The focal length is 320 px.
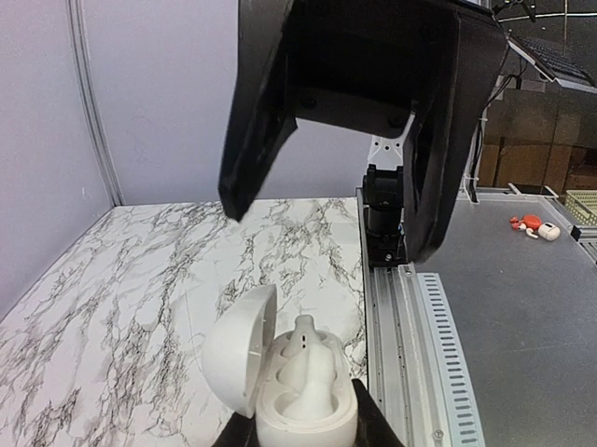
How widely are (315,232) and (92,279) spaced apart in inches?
18.48

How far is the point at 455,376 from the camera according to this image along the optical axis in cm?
32.5

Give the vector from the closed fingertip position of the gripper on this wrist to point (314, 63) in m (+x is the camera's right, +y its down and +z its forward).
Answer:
(0.003, -0.118, 0.019)

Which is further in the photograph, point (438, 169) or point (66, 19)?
point (66, 19)

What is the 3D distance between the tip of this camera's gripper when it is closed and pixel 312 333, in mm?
21

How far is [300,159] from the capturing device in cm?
75.5

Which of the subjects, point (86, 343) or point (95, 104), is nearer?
point (86, 343)

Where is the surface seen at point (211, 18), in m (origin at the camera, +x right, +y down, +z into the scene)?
(-0.215, -0.489, 0.594)

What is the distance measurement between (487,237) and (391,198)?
0.241 m

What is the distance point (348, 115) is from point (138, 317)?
1.529ft

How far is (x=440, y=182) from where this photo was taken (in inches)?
3.14

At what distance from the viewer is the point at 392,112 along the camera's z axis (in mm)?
124

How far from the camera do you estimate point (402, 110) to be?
0.121 m

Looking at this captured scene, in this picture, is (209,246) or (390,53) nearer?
(390,53)

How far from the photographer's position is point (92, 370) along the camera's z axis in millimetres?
352

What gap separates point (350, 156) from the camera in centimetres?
74.0

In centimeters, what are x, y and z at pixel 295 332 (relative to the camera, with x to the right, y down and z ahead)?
(-0.3, 3.2, 9.3)

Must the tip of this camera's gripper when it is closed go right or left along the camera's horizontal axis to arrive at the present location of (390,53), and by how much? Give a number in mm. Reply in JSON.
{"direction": "right", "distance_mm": 30}

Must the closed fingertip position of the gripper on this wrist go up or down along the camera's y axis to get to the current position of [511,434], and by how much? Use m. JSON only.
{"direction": "down", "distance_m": 0.173}

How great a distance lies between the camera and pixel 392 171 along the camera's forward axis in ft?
1.616

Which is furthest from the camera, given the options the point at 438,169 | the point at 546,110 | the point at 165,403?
the point at 546,110

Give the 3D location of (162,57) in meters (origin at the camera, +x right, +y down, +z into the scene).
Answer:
(-0.352, -0.429, 0.650)

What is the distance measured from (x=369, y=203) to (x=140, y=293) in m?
0.430

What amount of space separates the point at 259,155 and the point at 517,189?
2.893ft

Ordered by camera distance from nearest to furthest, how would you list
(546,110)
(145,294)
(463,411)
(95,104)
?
1. (463,411)
2. (145,294)
3. (95,104)
4. (546,110)

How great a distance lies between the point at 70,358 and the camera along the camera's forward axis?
0.367 metres

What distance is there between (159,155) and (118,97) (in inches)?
8.36
